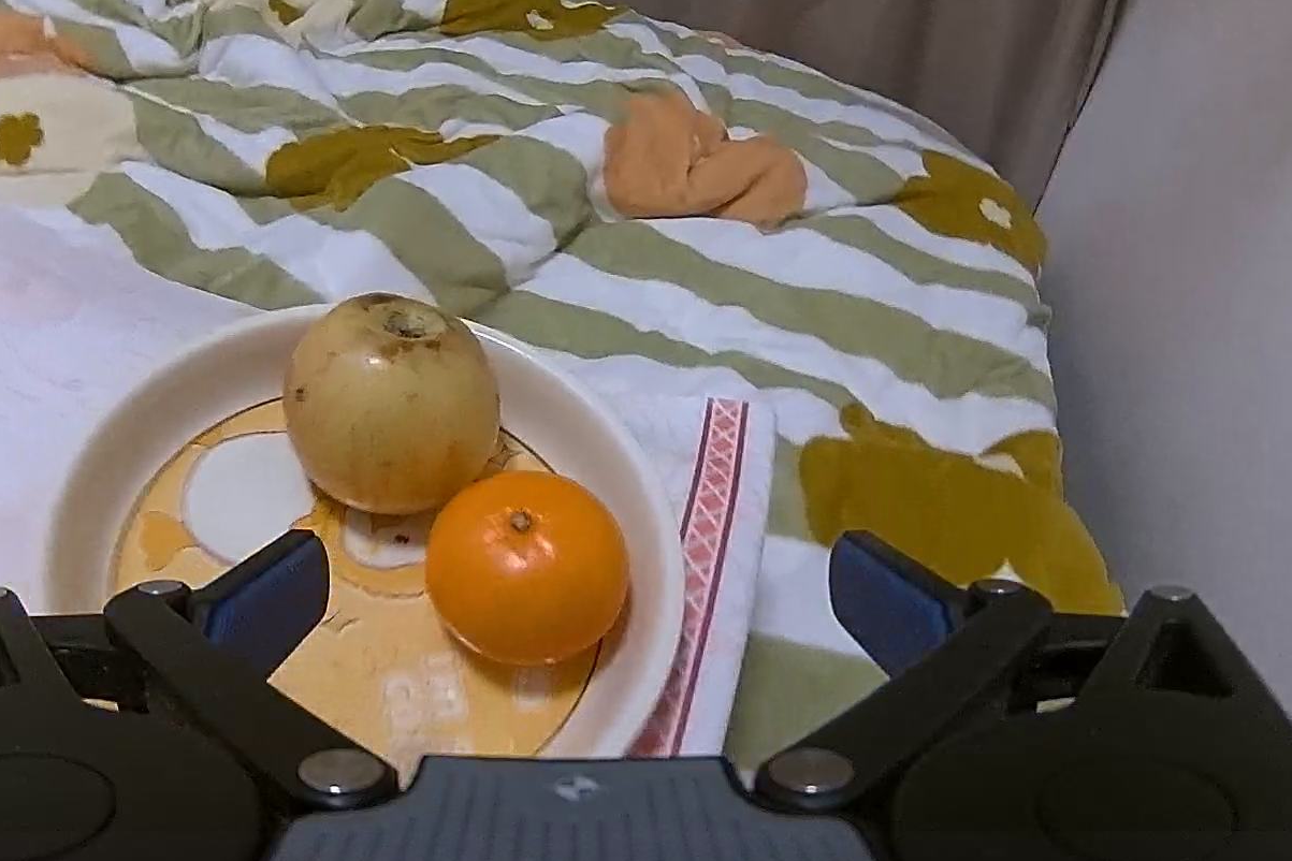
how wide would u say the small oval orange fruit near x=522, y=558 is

57 mm

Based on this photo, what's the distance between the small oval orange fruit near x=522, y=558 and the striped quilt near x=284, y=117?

683 mm

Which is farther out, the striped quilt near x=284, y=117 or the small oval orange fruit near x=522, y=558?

the striped quilt

